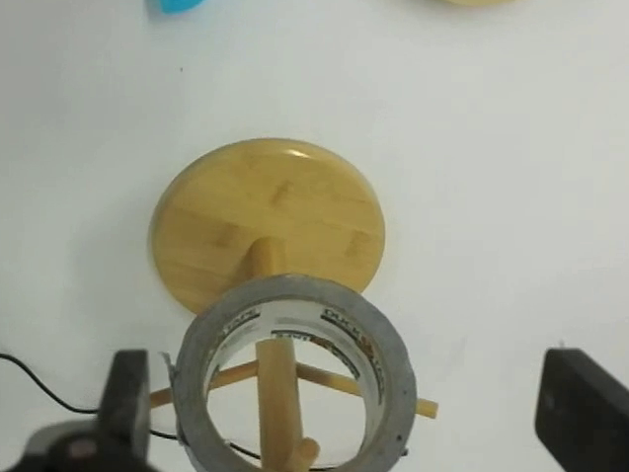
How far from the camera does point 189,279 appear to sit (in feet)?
1.713

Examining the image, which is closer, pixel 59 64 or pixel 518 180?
pixel 59 64

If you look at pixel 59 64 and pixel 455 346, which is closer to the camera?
pixel 59 64

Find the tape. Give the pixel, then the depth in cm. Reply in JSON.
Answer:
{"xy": [400, 397], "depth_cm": 30.9}

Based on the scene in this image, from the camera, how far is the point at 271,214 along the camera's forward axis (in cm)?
49.6

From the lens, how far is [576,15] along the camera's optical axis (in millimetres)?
456

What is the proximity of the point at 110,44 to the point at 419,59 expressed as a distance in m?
0.185

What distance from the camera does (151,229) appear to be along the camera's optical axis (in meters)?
0.500

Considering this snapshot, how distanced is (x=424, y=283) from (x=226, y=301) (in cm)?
26.9

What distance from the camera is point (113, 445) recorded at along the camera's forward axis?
111 millimetres

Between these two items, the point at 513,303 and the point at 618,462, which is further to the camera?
the point at 513,303

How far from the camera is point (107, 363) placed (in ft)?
1.898

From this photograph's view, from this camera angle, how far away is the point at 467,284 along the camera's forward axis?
0.571 metres

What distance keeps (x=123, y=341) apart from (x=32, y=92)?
8.64 inches

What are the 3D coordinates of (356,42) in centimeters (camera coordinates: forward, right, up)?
(44.6, 2.3, 11.4)

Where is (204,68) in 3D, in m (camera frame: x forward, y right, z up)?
(0.442, -0.067, 0.102)

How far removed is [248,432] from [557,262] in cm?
29.4

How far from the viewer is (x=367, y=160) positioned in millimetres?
496
